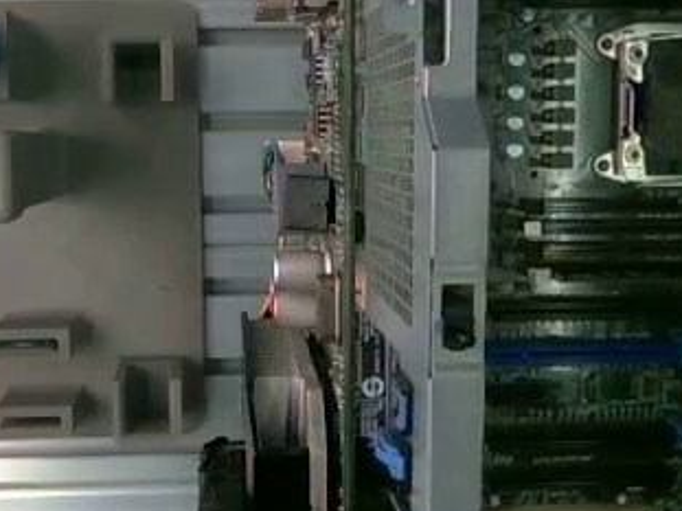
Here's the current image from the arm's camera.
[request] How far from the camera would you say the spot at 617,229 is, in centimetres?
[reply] 41.9 cm from the camera.
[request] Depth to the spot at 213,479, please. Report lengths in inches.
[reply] Estimated at 5.3 in.
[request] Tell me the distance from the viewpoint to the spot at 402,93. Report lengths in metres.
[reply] Close to 0.289 m.
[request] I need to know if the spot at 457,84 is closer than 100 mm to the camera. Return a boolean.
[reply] false
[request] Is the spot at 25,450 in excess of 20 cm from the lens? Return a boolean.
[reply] true
